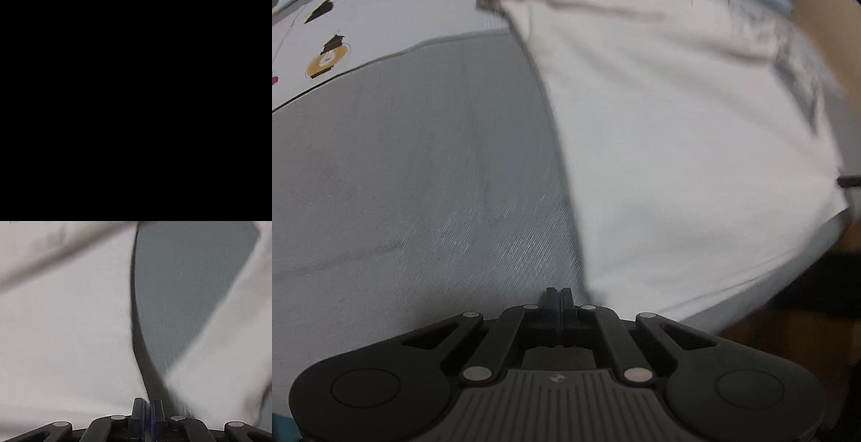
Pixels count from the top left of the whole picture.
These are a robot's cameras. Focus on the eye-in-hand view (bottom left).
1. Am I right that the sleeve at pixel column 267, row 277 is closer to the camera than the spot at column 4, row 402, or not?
yes
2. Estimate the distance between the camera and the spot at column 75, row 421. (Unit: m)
approx. 0.221 m
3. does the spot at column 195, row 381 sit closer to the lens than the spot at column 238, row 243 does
yes
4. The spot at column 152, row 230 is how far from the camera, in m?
approx. 0.287 m
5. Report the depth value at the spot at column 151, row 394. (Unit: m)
approx. 0.206 m
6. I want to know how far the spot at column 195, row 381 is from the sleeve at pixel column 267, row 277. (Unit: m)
approx. 0.105 m
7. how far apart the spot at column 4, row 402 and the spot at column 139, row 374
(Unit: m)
approx. 0.168 m
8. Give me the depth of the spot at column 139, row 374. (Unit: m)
approx. 0.218 m
